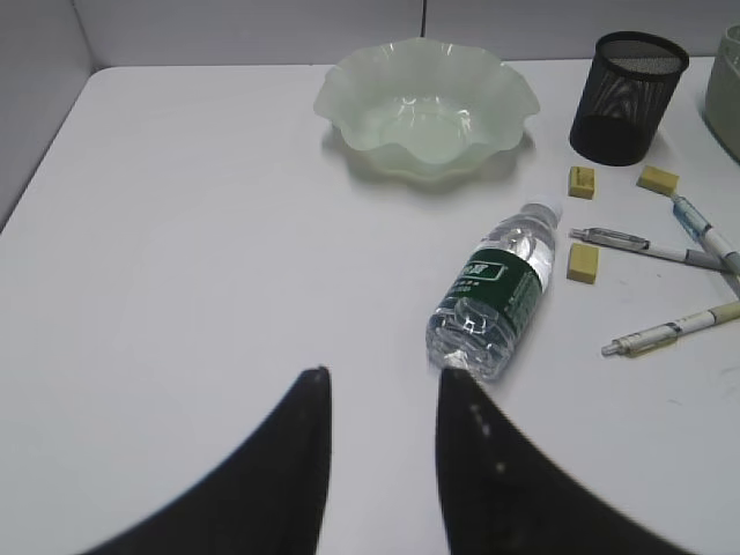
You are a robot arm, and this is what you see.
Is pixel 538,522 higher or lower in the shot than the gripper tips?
In the shot, pixel 538,522 appears lower than the gripper tips.
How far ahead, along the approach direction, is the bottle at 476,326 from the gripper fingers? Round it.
The remaining forward travel before the fingers are even with the bottle at 476,326 is 23 cm.
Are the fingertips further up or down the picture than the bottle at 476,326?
The fingertips are further down in the picture.
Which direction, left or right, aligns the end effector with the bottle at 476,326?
For alignment with the bottle at 476,326, the direction of travel is right.
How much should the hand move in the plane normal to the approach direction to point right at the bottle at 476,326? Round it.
The in-plane displacement from the gripper axis to the bottle at 476,326 amounts to 7 cm right and 10 cm down.
